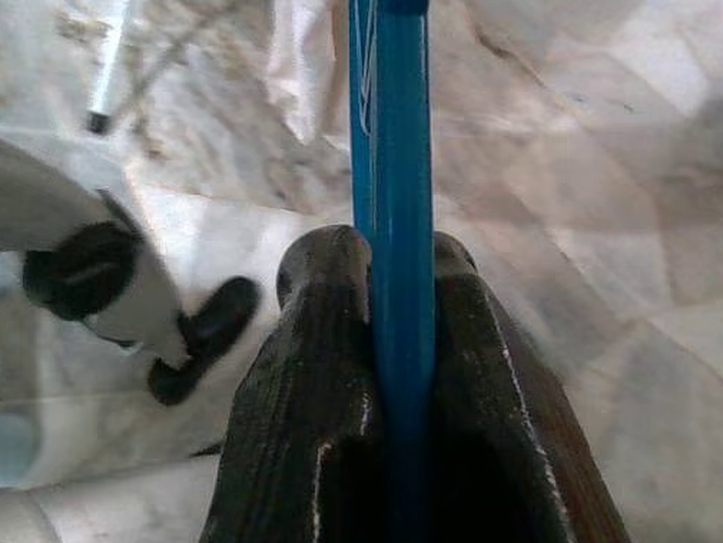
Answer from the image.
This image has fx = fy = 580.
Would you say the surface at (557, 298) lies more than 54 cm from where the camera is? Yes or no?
yes
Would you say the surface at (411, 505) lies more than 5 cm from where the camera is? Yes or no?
yes
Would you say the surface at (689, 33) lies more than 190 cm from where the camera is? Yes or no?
no
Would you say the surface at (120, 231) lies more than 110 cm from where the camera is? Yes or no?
no
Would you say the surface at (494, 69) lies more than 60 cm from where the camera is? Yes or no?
yes
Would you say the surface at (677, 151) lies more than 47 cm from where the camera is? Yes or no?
yes
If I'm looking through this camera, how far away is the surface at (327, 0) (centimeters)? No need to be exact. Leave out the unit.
92
